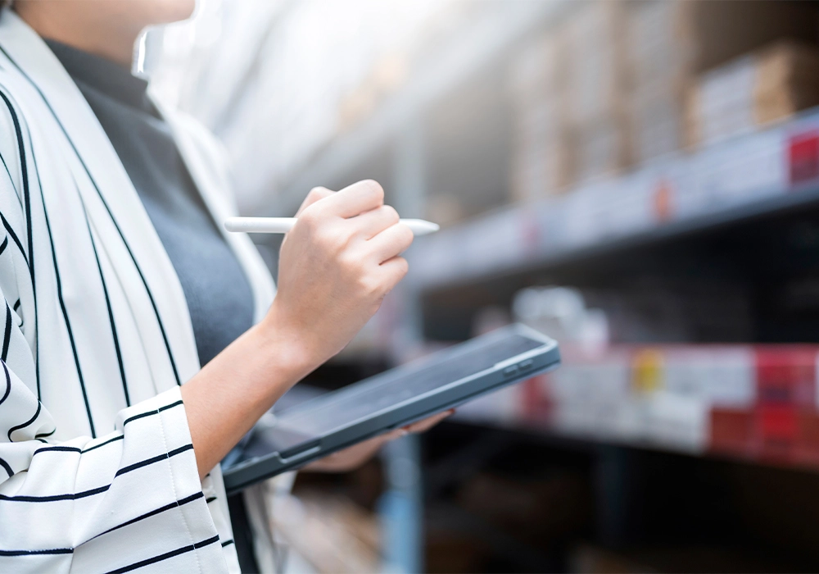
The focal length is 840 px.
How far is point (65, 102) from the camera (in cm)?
52.7
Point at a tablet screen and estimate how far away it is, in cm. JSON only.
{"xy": [385, 390], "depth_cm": 62.0}
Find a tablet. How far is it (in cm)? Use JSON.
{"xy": [390, 401], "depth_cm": 55.8}
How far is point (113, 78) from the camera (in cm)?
59.6
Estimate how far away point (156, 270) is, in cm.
52.1
